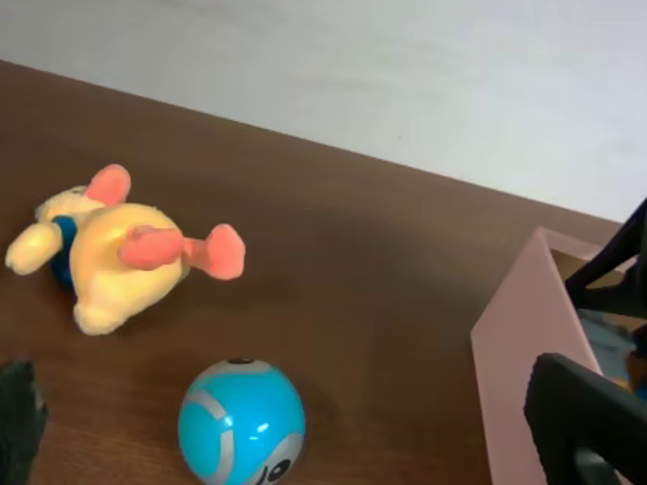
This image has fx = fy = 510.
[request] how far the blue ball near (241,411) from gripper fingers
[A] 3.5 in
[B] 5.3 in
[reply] B
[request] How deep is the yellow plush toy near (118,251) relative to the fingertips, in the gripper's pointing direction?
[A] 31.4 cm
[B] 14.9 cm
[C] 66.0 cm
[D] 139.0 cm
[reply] B
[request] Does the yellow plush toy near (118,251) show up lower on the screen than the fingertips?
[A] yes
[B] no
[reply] B
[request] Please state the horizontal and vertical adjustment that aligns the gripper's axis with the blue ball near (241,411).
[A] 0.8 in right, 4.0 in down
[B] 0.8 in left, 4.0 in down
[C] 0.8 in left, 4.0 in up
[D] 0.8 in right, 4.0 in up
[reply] B
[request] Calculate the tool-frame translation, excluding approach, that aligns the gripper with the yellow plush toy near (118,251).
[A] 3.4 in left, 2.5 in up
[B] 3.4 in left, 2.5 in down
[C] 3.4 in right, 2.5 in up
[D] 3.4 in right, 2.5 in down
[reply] B
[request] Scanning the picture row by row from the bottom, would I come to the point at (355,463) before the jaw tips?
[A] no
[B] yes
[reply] B
